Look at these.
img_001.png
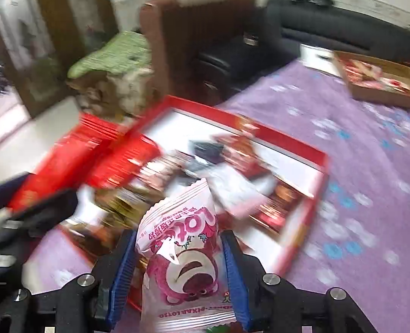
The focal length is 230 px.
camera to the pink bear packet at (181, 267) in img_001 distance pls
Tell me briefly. Looks like 9.1 centimeters.
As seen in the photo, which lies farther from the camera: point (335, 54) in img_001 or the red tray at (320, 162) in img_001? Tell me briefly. Farther: point (335, 54) in img_001
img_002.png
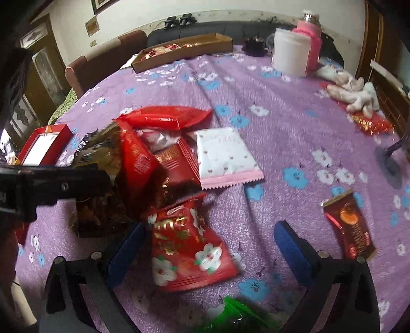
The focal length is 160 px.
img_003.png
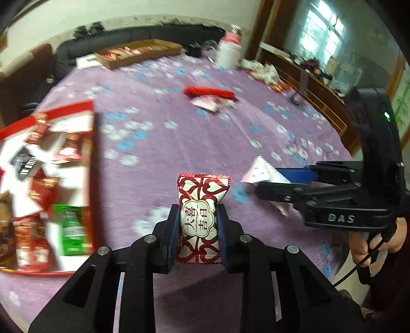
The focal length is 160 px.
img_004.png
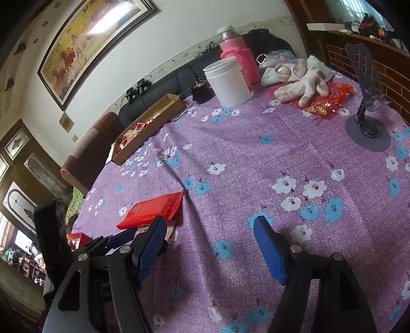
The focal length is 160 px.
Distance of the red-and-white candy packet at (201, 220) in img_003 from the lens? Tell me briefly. Its depth is about 10.7 centimeters.
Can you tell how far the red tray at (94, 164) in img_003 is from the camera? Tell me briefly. About 17.2 centimeters from the camera.
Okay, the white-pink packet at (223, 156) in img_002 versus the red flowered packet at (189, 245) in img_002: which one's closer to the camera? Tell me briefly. The red flowered packet is the nearer one.
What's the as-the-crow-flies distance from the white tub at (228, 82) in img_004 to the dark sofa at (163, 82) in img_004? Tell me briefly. Approximately 126.0 centimeters.
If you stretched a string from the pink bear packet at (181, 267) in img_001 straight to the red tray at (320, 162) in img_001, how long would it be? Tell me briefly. 24.7 centimeters
